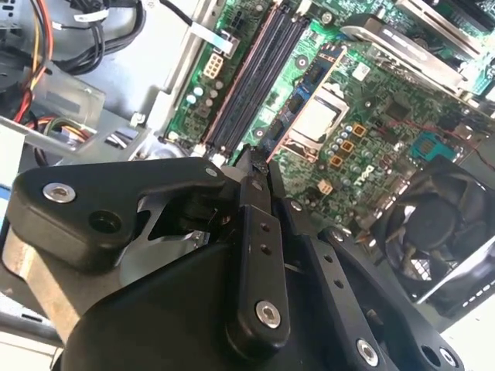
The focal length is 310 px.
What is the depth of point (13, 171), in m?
0.157
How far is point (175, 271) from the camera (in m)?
0.071
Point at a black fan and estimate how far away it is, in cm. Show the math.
Location: (441, 224)
Edge pixels: (388, 261), (480, 183)
Size in the image = sqrt((480 - 388)^2 + (261 - 183)^2) = 121 px
Physical size: about 9.0 cm
Distance = focal length * physical size / size in the image = 310 * 9.0 / 121 = 23.1 cm
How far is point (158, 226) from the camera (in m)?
0.103
